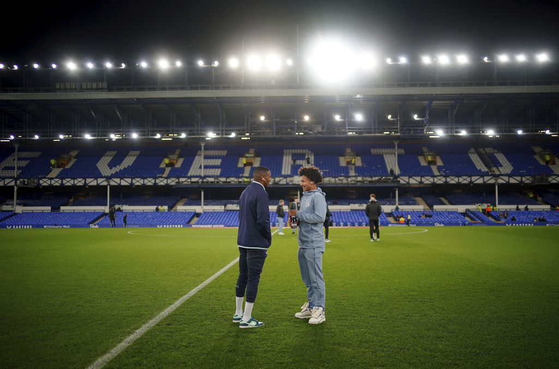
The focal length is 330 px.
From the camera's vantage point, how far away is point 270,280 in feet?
24.5

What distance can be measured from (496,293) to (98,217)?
39.1 m

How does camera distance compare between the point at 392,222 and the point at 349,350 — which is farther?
the point at 392,222

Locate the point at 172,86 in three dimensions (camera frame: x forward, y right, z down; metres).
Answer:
(40.84, -13.22, -12.04)

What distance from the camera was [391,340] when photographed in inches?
158

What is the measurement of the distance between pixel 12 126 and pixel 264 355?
56185mm

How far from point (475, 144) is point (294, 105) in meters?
24.7

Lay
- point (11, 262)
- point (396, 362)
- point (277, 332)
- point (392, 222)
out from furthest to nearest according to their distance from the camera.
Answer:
1. point (392, 222)
2. point (11, 262)
3. point (277, 332)
4. point (396, 362)

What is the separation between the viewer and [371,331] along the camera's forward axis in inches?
171

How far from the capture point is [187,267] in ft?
30.6

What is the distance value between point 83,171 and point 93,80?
11.5 meters

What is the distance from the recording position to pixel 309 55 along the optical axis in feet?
129

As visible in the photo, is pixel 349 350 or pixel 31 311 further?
pixel 31 311

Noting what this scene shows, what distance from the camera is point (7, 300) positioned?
5910 mm

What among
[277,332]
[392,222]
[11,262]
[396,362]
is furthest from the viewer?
[392,222]

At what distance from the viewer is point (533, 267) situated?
8648 millimetres

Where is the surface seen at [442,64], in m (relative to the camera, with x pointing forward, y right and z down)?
(39.12, 19.23, -14.24)

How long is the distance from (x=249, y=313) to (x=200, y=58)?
41698mm

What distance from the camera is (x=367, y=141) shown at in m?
46.0

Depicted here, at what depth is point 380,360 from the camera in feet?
11.5

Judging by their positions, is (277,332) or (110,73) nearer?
(277,332)

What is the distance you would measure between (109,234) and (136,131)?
2382 cm

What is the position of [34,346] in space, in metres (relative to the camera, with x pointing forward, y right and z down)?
(3.89, -2.87, 1.91)
